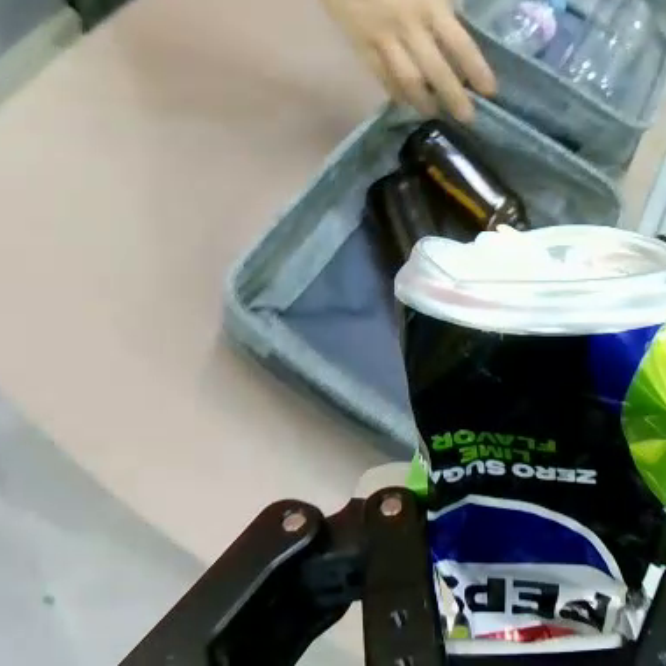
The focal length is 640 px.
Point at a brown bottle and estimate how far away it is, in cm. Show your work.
Location: (437, 149)
Edge pixels: (452, 201), (484, 161)
Apparent size = sqrt((484 - 452)**2 + (201 - 161)**2) = 51 px
Physical size ~ 4.3 cm
Depth = focal length * physical size / apparent size = 640 * 4.3 / 51 = 54.0 cm
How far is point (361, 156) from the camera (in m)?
0.539
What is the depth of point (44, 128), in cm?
53.2
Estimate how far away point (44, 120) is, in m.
0.537
